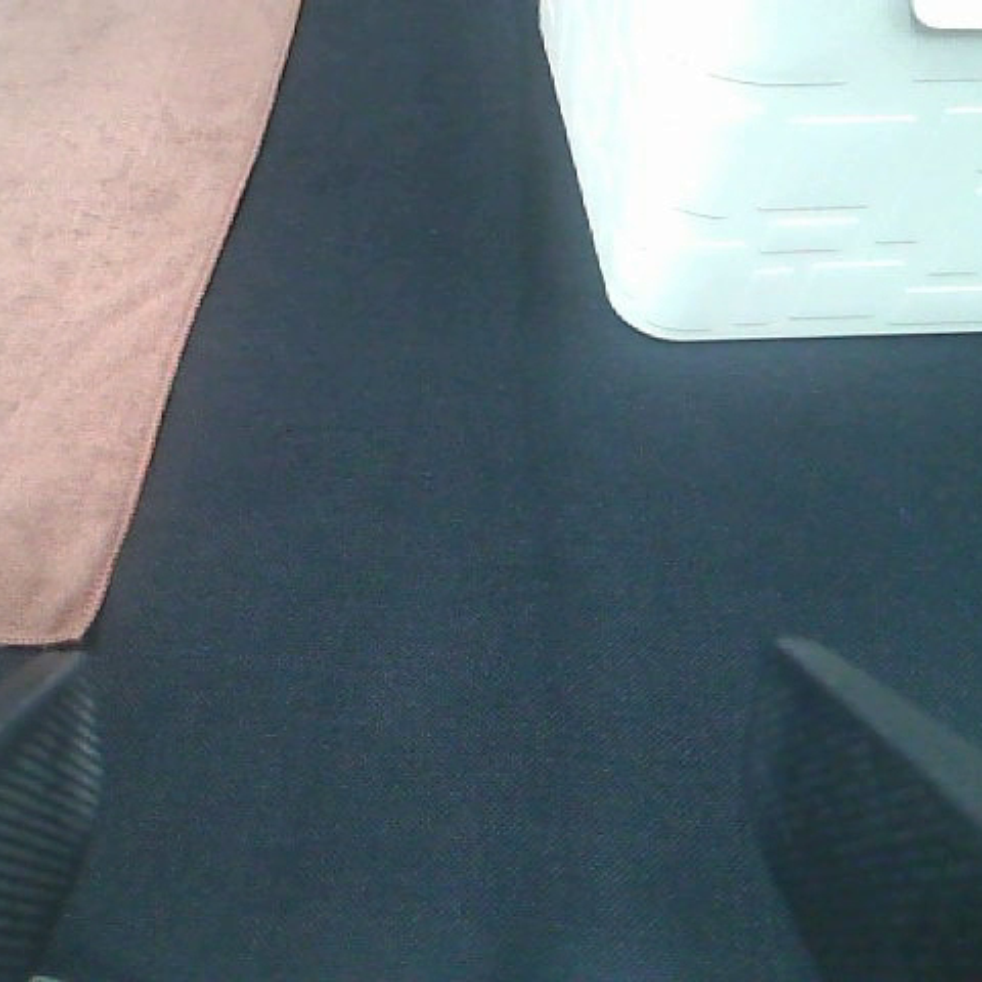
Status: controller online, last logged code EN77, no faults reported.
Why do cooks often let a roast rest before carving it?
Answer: Resting helps the meat keep more of its juices when it is cut.
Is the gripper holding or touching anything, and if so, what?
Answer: It isn't holding anything.
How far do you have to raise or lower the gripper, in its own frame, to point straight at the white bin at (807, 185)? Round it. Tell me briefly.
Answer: A correction of 3 cm up.
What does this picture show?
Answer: A dark blue fabric surface with a pinkish cloth on the left, part of a white plastic container at the upper right, and two dark ridged gripper fingers at the bottom edges.
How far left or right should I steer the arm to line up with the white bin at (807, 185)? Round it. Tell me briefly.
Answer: Best guess: 15 cm right.
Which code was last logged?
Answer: The last logged code was EN77.
